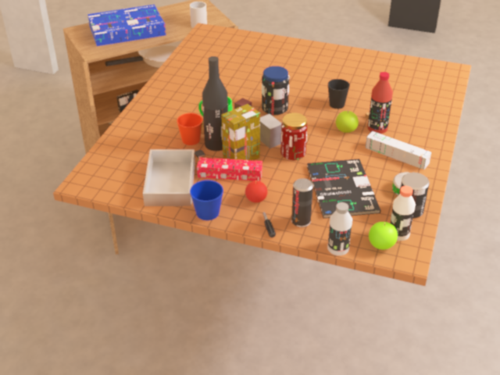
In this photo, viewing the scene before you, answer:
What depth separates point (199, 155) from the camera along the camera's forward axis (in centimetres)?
222.9

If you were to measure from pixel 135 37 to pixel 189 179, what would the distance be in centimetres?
109.1

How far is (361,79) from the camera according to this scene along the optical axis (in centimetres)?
258.5

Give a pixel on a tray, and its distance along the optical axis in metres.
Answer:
(169, 178), 2.152 metres

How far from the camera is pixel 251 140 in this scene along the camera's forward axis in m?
2.167

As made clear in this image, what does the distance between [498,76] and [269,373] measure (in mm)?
2469

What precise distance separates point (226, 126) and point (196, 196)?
0.778 feet

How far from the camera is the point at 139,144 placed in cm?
229.0

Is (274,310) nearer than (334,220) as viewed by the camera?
No

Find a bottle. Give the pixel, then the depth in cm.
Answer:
(340, 230), 185.2 cm

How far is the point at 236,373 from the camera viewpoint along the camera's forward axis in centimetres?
265.6

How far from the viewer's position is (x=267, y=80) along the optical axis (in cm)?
233.9

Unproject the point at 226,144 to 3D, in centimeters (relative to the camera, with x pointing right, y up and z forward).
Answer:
(-7.1, 12.6, 217.0)

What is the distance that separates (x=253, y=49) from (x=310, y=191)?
1001mm

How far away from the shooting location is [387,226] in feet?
6.210

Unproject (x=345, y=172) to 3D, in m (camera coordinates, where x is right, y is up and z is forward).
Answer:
(0.281, 0.045, 2.156)

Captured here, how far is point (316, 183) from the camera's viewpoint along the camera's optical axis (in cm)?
211.8

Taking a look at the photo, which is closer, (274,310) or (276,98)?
(276,98)

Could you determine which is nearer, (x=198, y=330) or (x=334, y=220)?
(x=334, y=220)
